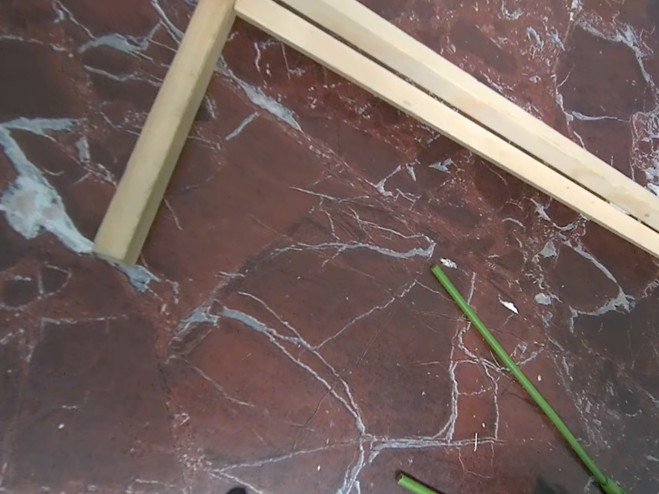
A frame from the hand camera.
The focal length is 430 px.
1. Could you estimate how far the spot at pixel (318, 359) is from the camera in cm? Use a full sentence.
The spot at pixel (318, 359) sits 22.5 cm from the camera.
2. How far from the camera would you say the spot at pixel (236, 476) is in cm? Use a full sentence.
The image puts the spot at pixel (236, 476) at a depth of 20.8 cm.
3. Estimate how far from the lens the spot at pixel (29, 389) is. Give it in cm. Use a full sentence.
The z-distance from the camera to the spot at pixel (29, 389) is 19.6 cm.
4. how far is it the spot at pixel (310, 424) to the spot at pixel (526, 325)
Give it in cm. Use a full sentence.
Measured in 3D, the distance from the spot at pixel (310, 424) to the spot at pixel (526, 325) is 14.6 cm.
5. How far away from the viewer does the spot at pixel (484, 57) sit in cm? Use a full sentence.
Looking through the camera, the spot at pixel (484, 57) is about 28.3 cm away.
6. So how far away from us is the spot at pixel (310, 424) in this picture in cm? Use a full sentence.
From the viewpoint of this photo, the spot at pixel (310, 424) is 21.9 cm away.
